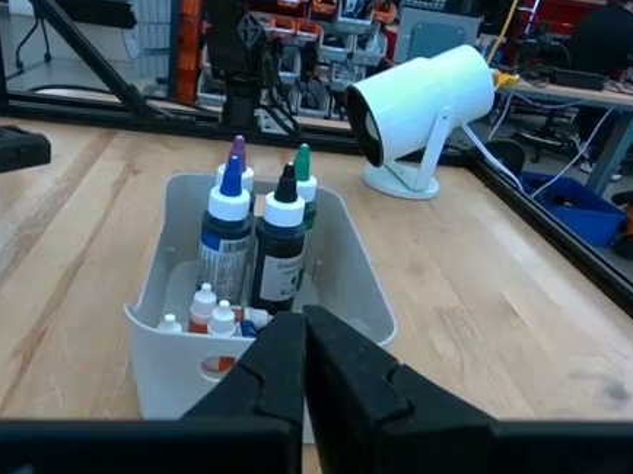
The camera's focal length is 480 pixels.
the white cylinder at pixel (394, 101) width (real)	3.2 in
range to the white cylinder at pixel (394, 101)	21.4 in
